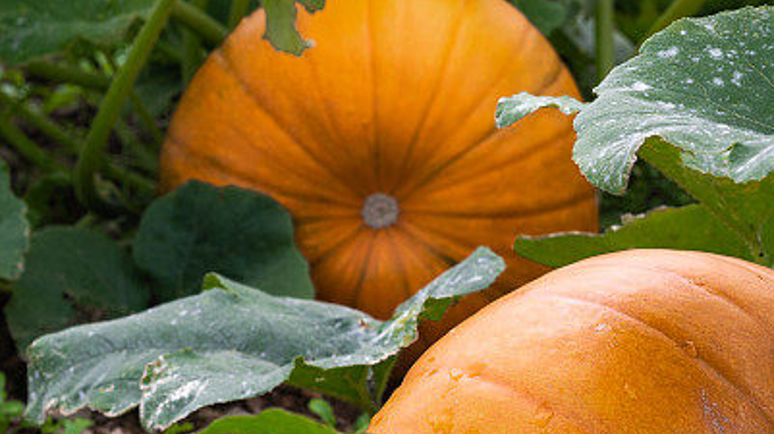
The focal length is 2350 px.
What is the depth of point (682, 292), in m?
1.234
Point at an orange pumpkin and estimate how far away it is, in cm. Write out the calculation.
Location: (388, 135)
Edges: (176, 108), (570, 155)
Apparent size = sqrt((570 - 176)**2 + (155 - 108)**2) = 397 px
Actual size ~ 29.5 cm
Distance = focal length * actual size / apparent size = 2350 * 29.5 / 397 = 174.6 cm
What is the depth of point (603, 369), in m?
1.188
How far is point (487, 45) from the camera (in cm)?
173.3
